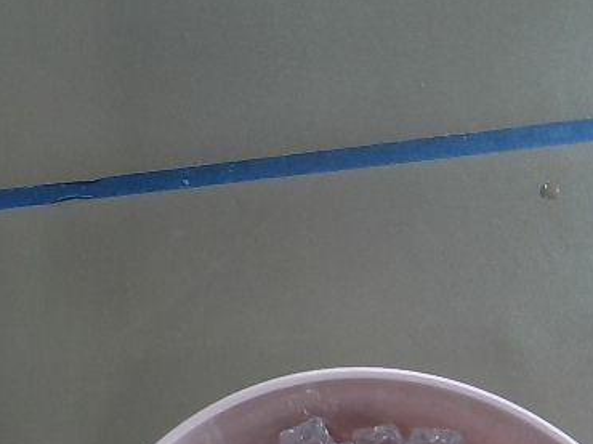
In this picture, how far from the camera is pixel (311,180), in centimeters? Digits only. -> 34.9
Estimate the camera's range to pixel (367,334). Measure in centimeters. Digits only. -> 33.5
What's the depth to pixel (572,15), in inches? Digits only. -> 14.1
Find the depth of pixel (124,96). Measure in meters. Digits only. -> 0.359
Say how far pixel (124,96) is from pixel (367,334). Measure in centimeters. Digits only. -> 16.2
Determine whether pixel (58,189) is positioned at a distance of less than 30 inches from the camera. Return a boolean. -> true
